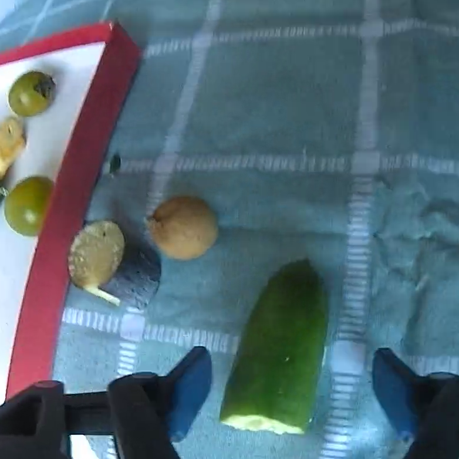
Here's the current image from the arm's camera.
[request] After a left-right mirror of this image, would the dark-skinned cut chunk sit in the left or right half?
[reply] right
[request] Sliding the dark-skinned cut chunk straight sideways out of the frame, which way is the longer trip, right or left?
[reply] right
